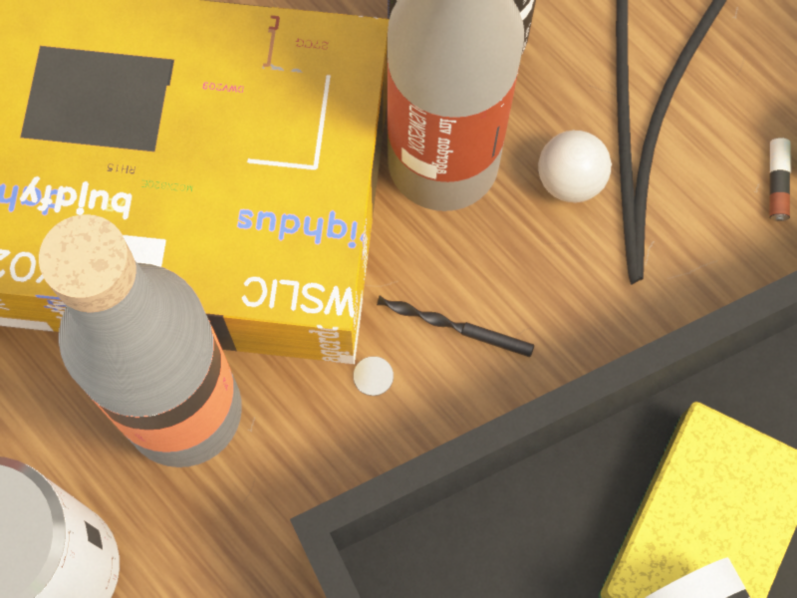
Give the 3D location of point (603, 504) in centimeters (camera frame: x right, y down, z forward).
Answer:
(10.1, 10.2, 65.9)

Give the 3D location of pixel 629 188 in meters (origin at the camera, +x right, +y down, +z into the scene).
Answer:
(0.122, -0.058, 0.706)

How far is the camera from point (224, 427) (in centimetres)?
64.2

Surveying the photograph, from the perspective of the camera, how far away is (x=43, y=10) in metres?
0.674

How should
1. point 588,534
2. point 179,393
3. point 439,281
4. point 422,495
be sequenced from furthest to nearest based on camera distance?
1. point 439,281
2. point 588,534
3. point 422,495
4. point 179,393

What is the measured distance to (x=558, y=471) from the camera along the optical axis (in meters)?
0.664

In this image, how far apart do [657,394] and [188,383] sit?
0.832 feet

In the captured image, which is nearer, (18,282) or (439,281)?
(18,282)

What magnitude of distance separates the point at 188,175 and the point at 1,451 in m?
0.168

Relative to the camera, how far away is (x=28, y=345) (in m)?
0.684

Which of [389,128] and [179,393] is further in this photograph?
[389,128]

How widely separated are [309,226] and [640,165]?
190 millimetres

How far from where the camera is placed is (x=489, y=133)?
629 millimetres

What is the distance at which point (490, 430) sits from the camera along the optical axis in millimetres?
596

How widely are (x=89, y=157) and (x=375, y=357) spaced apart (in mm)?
173

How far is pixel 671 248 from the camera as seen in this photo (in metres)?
0.703

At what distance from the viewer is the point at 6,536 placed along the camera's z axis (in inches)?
21.02
